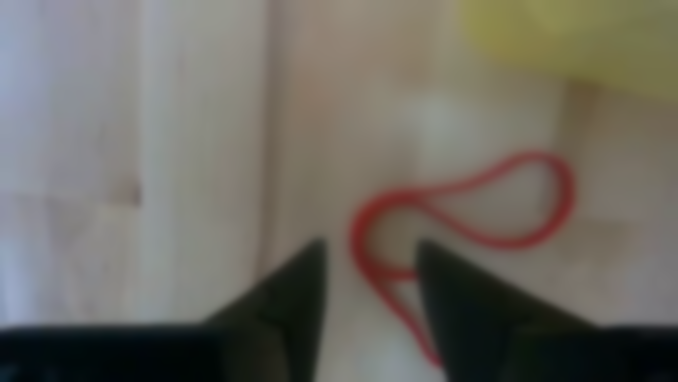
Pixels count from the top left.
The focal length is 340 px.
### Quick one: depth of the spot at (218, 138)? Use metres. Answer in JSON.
{"result_m": 0.107}

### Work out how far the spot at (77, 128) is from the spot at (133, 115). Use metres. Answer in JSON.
{"result_m": 0.017}

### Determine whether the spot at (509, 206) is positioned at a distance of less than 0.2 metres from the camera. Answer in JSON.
{"result": true}

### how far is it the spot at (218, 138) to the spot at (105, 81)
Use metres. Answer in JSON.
{"result_m": 0.036}

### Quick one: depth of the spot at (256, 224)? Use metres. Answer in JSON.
{"result_m": 0.113}

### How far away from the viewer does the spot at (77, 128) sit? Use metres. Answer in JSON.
{"result_m": 0.104}

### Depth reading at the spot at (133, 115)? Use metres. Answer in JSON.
{"result_m": 0.104}

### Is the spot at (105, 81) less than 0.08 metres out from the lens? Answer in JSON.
{"result": false}

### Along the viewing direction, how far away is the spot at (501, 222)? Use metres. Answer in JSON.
{"result_m": 0.117}

